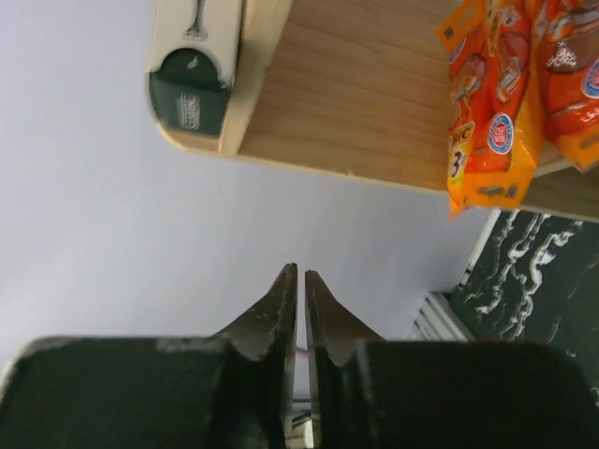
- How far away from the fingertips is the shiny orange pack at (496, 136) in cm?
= 17.0
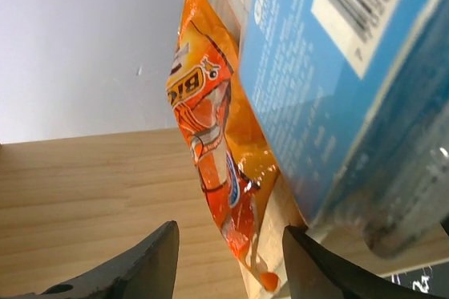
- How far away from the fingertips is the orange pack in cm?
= 4.3
